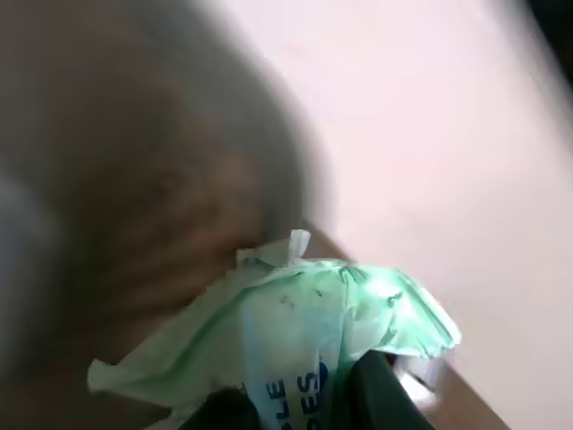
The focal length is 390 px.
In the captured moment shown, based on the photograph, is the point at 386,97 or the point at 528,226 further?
the point at 528,226

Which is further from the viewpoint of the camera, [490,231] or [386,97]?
[490,231]

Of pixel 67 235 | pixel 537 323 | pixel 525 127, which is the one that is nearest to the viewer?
pixel 67 235

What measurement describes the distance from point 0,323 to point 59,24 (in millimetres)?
329

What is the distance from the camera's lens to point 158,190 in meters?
0.46

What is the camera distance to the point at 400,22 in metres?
0.40

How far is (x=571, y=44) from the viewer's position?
40.3cm

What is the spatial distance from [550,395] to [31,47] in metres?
0.96

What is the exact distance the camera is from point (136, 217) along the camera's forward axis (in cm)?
42.9

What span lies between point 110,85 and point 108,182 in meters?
0.13

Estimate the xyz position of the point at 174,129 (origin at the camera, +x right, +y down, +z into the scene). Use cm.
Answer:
(-14.3, -11.0, 50.6)

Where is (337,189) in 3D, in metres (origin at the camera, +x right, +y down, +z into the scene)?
(0.076, -0.038, 0.576)

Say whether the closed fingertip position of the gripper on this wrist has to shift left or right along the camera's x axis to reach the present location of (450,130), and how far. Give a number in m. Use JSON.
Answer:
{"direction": "right", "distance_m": 0.192}

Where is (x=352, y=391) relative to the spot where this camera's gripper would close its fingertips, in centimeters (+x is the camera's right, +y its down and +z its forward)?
(0.8, -0.4, -2.9)

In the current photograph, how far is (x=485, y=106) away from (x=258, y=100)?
284mm

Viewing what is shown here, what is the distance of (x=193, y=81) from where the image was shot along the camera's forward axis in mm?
549

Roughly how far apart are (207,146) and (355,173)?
0.21 metres

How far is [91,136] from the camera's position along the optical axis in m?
0.42

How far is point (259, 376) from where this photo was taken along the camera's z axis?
0.07m

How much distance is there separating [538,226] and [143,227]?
19.21 inches

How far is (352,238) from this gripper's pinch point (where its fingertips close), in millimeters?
544

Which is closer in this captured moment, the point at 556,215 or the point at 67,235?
the point at 67,235

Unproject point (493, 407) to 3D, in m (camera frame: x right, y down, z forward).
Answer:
(0.440, 0.410, 0.796)

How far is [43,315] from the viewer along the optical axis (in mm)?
326

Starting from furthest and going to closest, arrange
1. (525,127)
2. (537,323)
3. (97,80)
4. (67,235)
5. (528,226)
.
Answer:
(537,323) > (528,226) > (97,80) > (525,127) > (67,235)

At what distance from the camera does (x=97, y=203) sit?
396mm

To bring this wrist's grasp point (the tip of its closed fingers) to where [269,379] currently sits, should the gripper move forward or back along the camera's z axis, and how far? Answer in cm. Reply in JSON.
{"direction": "back", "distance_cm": 2.0}
